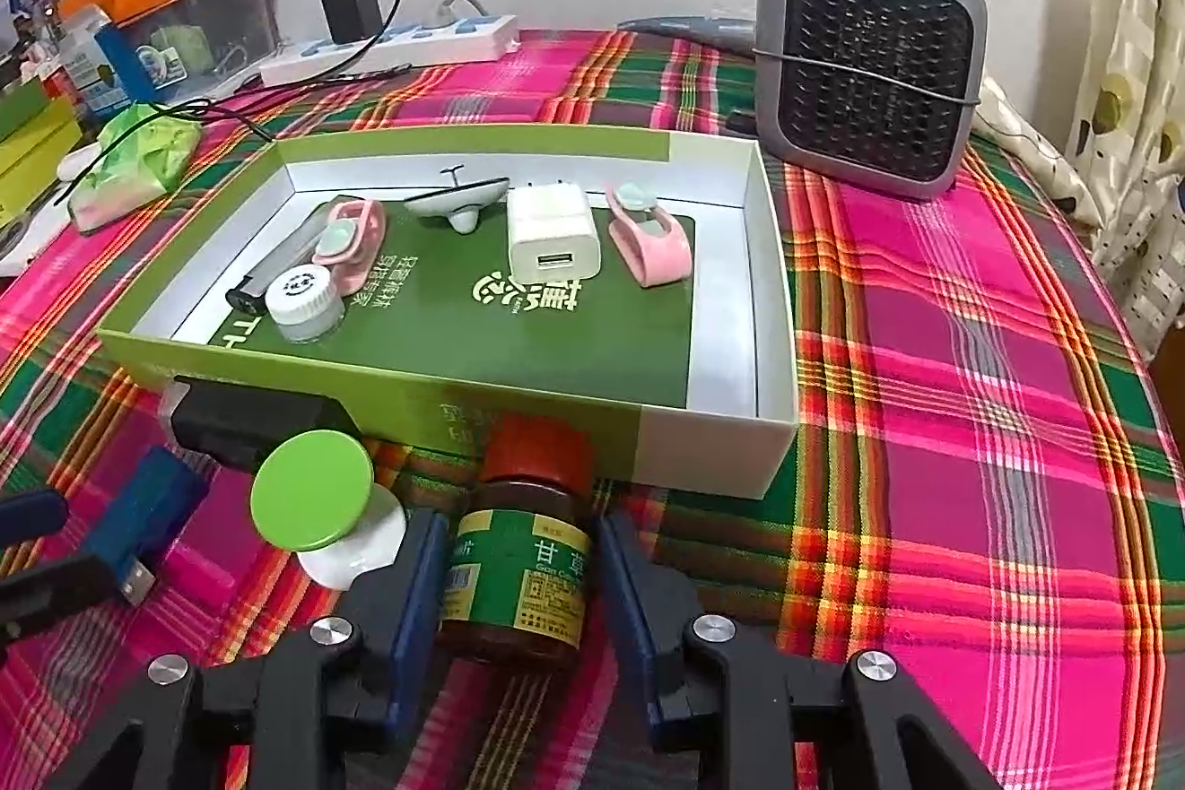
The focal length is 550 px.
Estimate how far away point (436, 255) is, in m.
0.222
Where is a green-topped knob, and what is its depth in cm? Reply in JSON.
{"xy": [313, 494], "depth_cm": 12.4}
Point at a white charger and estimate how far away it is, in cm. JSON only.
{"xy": [553, 234], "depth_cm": 18.9}
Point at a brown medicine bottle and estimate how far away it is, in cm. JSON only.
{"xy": [524, 561], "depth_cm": 10.8}
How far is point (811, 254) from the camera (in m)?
0.200
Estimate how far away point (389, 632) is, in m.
0.079
